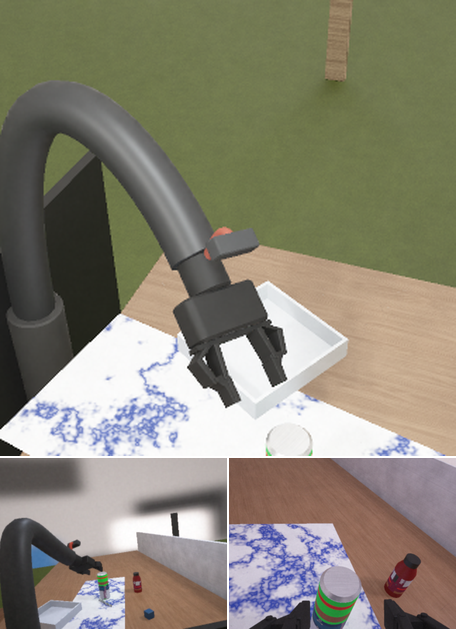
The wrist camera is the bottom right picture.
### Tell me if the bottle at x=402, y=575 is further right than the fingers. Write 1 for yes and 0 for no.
1

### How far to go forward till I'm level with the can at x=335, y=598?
roughly 4.2cm

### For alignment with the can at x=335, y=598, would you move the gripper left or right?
left

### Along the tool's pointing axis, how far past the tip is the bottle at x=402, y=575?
roughly 18.3cm

